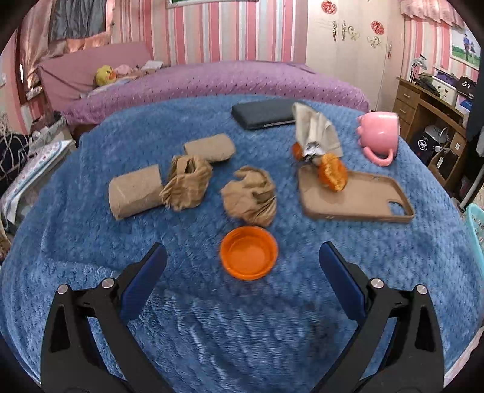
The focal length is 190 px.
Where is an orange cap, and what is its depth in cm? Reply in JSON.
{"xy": [249, 250], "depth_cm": 13.5}
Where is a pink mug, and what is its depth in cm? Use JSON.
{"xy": [378, 130], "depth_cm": 22.3}
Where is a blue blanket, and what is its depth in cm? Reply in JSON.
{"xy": [214, 332], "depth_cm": 9.0}
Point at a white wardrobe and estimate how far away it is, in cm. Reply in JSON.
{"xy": [341, 55], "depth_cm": 161.5}
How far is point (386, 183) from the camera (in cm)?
19.6
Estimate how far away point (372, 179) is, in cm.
20.2
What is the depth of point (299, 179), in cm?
19.2
